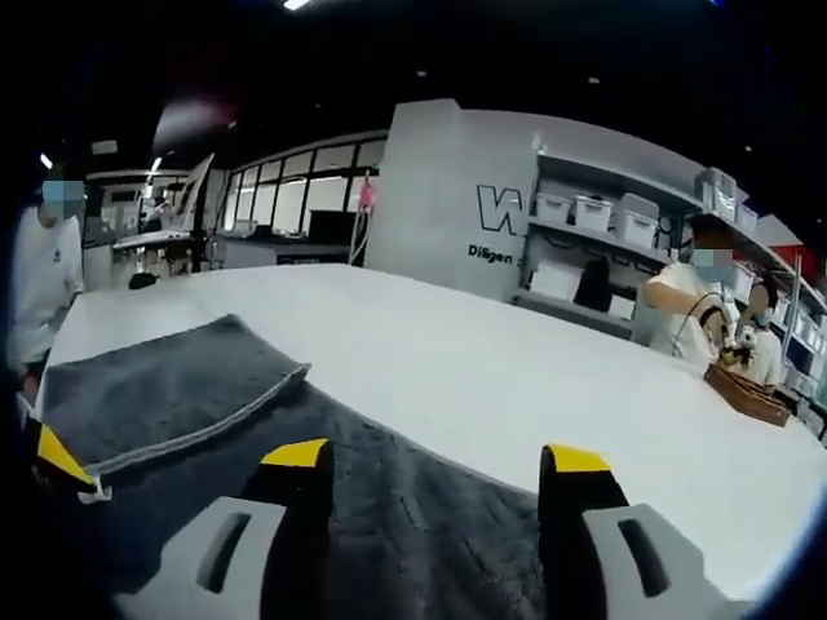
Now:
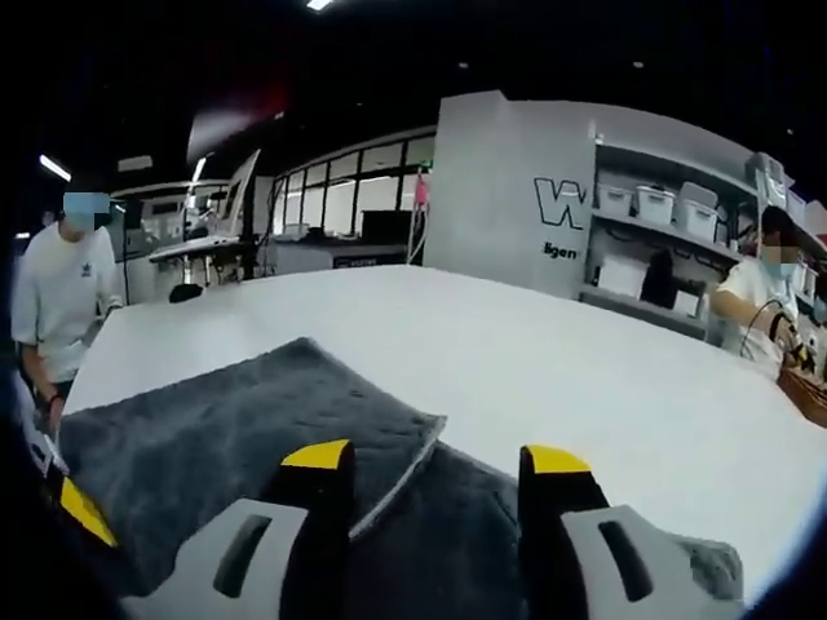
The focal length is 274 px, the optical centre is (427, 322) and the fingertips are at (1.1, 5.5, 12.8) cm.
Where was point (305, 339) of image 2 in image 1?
[233, 316]
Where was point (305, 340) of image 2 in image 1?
[233, 317]
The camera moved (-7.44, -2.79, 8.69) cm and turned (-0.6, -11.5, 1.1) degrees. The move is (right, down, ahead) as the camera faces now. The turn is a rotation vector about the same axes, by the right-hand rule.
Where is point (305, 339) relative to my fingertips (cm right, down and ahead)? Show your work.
In image 1: (233, 316)
Lens distortion: too large to triangulate
Estimated depth ≈ 29.5 cm
Right of the camera ≈ -14.1 cm
Down from the camera ≈ 1.9 cm
From the fingertips = (right, down, depth) - fingertips = (-14.1, 1.9, 29.5) - (1.1, 5.5, 12.8) = (-15.2, -3.6, 16.7) cm
Is that point where the fingertips would close? no
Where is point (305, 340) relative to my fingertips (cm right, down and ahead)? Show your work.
In image 1: (233, 317)
Lens distortion: too large to triangulate
Estimated depth ≈ 29.3 cm
Right of the camera ≈ -14.0 cm
Down from the camera ≈ 2.0 cm
From the fingertips = (right, down, depth) - fingertips = (-14.0, 2.0, 29.3) - (1.1, 5.5, 12.8) = (-15.1, -3.5, 16.5) cm
Is that point where the fingertips would close? no
